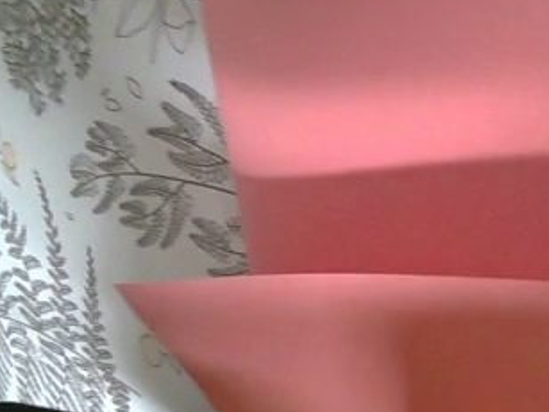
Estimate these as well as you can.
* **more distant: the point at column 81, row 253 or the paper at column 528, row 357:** the point at column 81, row 253
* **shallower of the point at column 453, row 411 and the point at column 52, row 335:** the point at column 453, row 411
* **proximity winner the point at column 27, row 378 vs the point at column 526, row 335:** the point at column 526, row 335
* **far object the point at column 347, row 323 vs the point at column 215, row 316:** the point at column 215, row 316
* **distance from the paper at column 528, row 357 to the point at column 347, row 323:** 25 mm
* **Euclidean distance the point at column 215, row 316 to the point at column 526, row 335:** 53 mm
